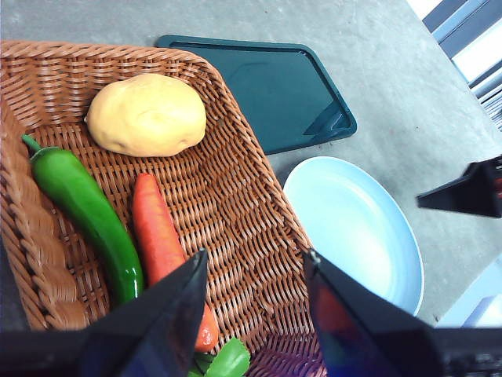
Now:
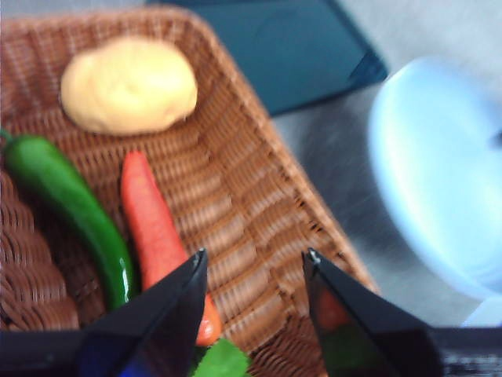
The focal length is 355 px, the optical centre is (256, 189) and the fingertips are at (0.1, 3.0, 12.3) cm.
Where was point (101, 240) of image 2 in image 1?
[118, 250]
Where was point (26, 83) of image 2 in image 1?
[53, 99]
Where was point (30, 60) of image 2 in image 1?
[61, 78]
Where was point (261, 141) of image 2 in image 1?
[259, 174]
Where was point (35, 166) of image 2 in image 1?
[63, 177]
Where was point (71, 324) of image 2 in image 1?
[83, 325]
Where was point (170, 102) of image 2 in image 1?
[185, 132]
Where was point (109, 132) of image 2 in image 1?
[127, 153]
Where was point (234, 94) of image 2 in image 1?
[238, 130]
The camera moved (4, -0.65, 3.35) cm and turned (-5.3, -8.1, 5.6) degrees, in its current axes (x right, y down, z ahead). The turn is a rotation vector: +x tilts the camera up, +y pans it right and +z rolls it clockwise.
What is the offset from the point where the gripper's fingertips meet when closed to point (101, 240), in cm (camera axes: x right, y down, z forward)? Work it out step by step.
Same point in image 1: (118, 250)
Lens distortion: small
With the camera's turn undone = (118, 250) rotated by (5.3, 8.1, -5.6) degrees = (179, 225)
Parallax in x = 179 - 101 = 78 px
Pixels from centre = 179 - 256 = -77 px
Depth = (focal length × move right - pixels from centre × move ahead) / parallax = (355 × 4 - (-77) × 3.35) / 78 = (1420 - (-257.95)) / 78 = 1677.95 / 78 = 21.5 cm
Right of the camera = (x - centre x) × depth / focal length = (101 - 256) × 21.5 / 355 = -9.4 cm
Down from the camera = (y - centre y) × depth / focal length = (240 - 189) × 21.5 / 355 = 3.1 cm
Offset = (right, down, depth) - fingertips = (-9.4, 3.1, 21.5) - (0.1, 3.0, 12.3) = (-9.5, 0.1, 9.2) cm
Would the fingertips close on that exact spot? no
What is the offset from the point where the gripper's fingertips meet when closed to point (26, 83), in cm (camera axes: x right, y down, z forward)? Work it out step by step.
Same point in image 1: (53, 99)
Lens distortion: small
With the camera's turn undone = (53, 99) rotated by (5.3, 8.1, -5.6) degrees = (102, 88)
Parallax in x = 102 - 26 = 76 px
Pixels from centre = 102 - 256 = -154 px
Depth = (focal length × move right - pixels from centre × move ahead) / parallax = (355 × 4 - (-154) × 3.35) / 76 = (1420 - (-515.9)) / 76 = 1935.9 / 76 = 25.5 cm
Right of the camera ≈ -16.4 cm
Down from the camera ≈ -7.5 cm
Offset = (right, down, depth) - fingertips = (-16.4, -7.5, 25.5) - (0.1, 3.0, 12.3) = (-16.5, -10.5, 13.2) cm
Would the fingertips close on that exact spot? no
